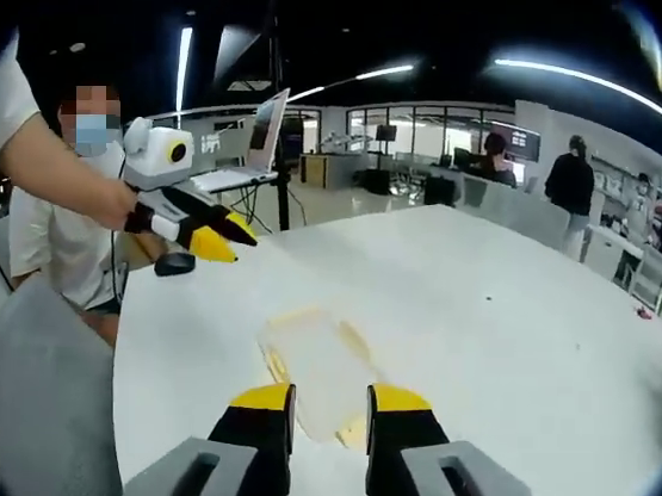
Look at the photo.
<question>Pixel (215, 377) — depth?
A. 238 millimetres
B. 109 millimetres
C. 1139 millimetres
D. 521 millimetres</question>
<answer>A</answer>
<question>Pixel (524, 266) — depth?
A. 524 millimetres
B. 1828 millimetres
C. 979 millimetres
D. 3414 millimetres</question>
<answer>A</answer>
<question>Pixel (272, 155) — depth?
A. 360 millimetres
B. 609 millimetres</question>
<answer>B</answer>
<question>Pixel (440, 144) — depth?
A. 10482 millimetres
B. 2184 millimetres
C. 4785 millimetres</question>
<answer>C</answer>
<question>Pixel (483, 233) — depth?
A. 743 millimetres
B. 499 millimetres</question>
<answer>A</answer>
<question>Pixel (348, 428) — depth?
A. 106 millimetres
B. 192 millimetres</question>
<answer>B</answer>
